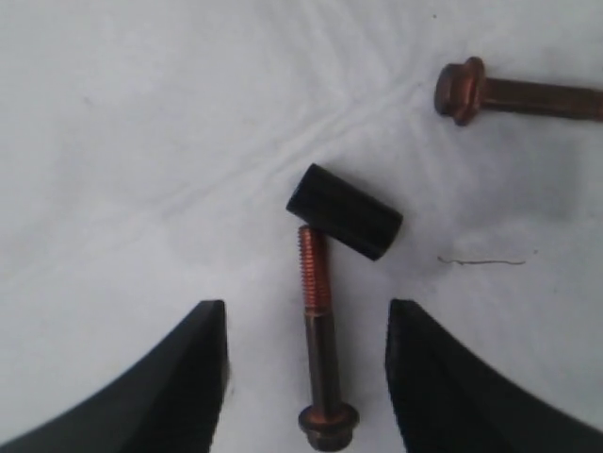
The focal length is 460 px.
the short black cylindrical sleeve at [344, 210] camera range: 14.2 cm
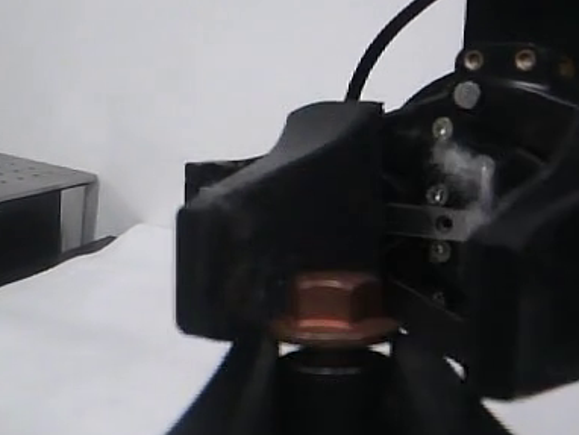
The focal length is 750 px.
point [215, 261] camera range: 10.9 cm
